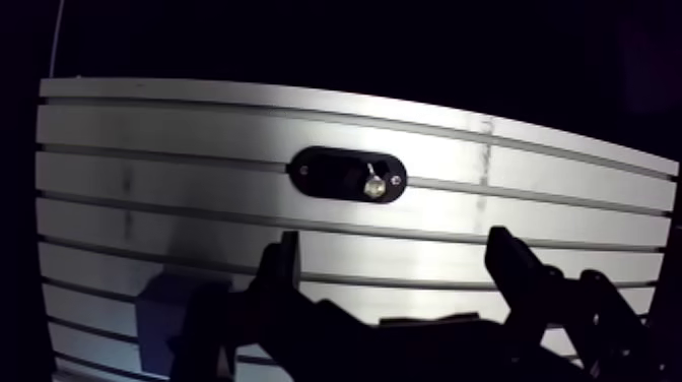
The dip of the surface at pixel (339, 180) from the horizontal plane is 9°.
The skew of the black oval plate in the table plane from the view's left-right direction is 5°.
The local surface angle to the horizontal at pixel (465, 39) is 0°.
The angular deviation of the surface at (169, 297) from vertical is 3°.
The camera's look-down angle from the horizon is 82°.
